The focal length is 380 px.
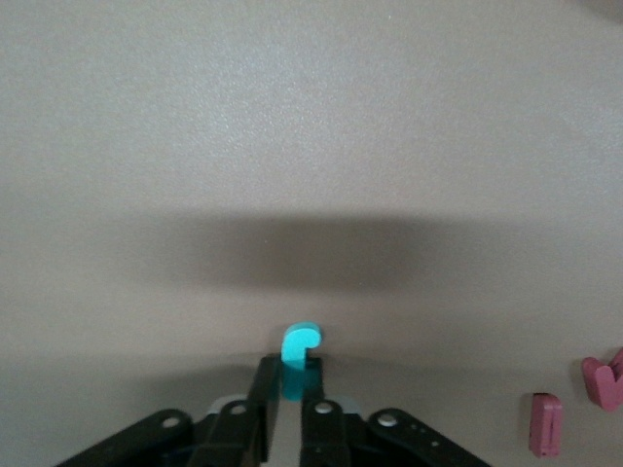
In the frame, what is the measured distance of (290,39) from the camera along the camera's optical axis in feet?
0.457

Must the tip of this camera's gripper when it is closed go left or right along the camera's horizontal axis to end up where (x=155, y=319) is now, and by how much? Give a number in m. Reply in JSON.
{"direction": "left", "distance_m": 0.056}

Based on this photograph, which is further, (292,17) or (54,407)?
(54,407)

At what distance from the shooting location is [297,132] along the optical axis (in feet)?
0.476

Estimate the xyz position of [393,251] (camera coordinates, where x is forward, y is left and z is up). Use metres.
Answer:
(0.154, -0.032, -0.006)

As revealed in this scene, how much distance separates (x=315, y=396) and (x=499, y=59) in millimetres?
142

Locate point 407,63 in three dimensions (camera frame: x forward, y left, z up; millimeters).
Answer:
(142, -35, 66)

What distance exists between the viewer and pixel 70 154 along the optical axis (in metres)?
0.144

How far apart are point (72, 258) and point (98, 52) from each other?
0.263ft

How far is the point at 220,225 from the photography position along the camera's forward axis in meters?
0.150

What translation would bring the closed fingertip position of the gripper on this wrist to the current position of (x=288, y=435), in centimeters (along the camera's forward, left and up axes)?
(0.3, 0.1, -2.6)

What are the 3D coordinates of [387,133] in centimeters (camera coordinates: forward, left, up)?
(14.6, -2.8, 4.0)

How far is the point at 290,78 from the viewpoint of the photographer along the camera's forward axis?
0.465 ft

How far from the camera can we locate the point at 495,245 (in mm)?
155

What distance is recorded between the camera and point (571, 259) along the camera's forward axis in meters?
0.157

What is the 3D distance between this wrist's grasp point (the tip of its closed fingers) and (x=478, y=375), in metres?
0.082

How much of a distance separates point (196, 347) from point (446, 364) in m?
0.108

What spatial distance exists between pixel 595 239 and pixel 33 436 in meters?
0.254

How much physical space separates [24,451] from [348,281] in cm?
16.0

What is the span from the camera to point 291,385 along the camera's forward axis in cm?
15.4

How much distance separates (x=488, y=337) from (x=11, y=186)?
203 millimetres

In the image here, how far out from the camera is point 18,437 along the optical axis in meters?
0.163

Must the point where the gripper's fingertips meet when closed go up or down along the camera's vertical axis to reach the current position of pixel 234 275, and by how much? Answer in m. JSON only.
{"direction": "up", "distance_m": 0.047}

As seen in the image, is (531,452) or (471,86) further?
(531,452)
